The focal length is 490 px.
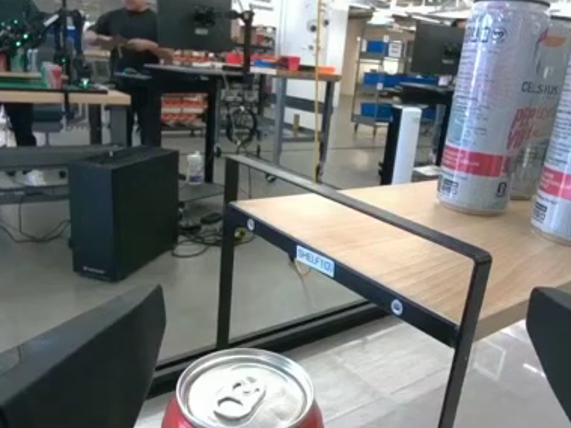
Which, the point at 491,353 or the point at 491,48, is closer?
the point at 491,48

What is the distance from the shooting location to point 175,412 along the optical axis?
18.2 centimetres

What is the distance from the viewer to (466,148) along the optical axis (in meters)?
0.371

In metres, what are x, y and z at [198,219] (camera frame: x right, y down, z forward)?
(-0.591, 0.037, 3.352)

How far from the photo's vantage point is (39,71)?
8.486 feet

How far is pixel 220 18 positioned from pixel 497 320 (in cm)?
329.9

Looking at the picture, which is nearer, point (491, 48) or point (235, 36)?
point (491, 48)

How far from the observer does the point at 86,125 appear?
2.965 meters

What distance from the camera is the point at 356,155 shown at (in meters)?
5.279

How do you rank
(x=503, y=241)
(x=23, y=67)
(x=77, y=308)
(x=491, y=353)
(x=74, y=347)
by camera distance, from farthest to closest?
(x=23, y=67) → (x=77, y=308) → (x=491, y=353) → (x=503, y=241) → (x=74, y=347)

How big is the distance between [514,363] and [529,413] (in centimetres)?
7.0

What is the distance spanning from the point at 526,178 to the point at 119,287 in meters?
2.178

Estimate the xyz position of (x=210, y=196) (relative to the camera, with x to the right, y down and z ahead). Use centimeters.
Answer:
(-52.8, -12.1, 347.9)

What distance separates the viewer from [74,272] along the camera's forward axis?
2.423 metres

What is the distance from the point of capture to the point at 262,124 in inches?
193.94

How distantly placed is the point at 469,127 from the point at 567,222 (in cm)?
9.9

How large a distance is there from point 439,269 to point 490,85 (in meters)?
0.167

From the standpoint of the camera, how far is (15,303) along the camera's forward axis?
2.096 m

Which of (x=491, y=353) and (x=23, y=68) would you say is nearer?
(x=491, y=353)

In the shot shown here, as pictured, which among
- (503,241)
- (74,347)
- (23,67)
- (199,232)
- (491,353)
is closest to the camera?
(74,347)

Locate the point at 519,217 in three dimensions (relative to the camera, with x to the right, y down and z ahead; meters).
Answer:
(0.187, 0.003, 0.382)

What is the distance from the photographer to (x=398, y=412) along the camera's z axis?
0.380 metres
